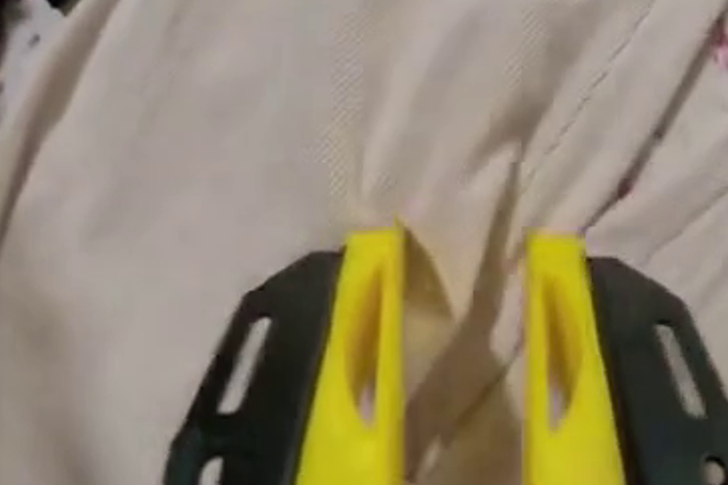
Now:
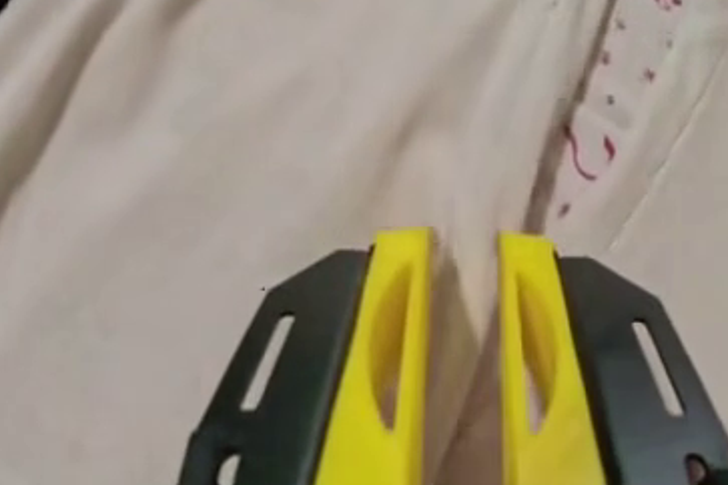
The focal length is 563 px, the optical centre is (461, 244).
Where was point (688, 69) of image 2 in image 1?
out of view
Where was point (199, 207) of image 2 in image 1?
[414, 18]
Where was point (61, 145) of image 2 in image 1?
out of view
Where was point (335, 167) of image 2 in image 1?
out of view
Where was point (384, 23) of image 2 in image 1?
out of view
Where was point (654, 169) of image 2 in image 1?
out of view
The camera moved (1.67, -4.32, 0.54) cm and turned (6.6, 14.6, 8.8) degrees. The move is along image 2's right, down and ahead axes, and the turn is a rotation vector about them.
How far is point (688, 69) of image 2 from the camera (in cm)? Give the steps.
Same point in image 1: out of view, so can't triangulate
Estimated depth ≈ 24.7 cm
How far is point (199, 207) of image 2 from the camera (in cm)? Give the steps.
Same point in image 1: (414, 18)
Lens distortion: too large to triangulate
Estimated depth ≈ 20.3 cm
